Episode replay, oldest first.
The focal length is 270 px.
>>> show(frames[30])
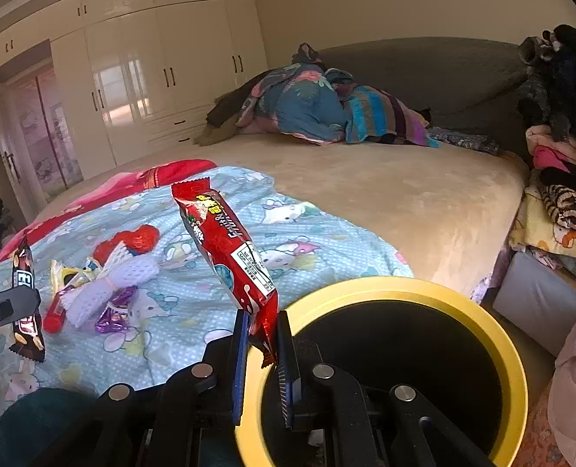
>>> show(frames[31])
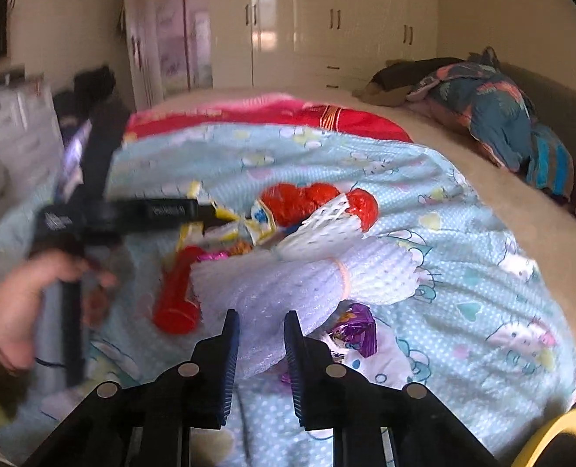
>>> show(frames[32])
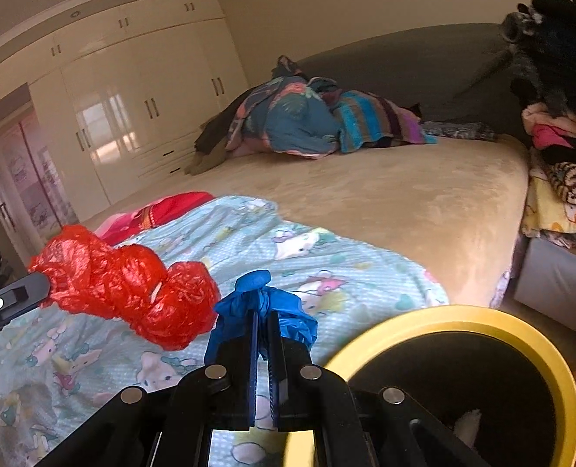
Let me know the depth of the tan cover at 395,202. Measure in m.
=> The camera is 0.551 meters from the tan cover at 395,202.
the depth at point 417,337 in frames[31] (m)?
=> 0.198 meters, roughly.
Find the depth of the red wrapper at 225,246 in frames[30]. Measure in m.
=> It's 0.126 meters away.
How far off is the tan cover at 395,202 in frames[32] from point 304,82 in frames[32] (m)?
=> Roughly 0.865 meters in a straight line.
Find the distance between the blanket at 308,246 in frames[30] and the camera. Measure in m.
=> 0.380 meters, roughly.
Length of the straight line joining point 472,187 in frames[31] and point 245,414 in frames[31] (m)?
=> ~0.636 meters
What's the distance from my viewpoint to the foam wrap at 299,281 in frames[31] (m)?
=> The camera is 0.134 meters from the foam wrap at 299,281 in frames[31].
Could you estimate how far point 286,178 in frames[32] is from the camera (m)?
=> The camera is 0.926 meters from point 286,178 in frames[32].
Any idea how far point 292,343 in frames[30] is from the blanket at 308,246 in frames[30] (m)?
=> ~0.289 meters
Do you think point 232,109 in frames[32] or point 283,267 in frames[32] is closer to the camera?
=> Point 283,267 in frames[32].
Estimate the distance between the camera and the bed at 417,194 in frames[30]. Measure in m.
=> Its depth is about 0.567 meters.
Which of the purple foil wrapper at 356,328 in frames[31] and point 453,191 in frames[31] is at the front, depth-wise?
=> Should be the purple foil wrapper at 356,328 in frames[31].
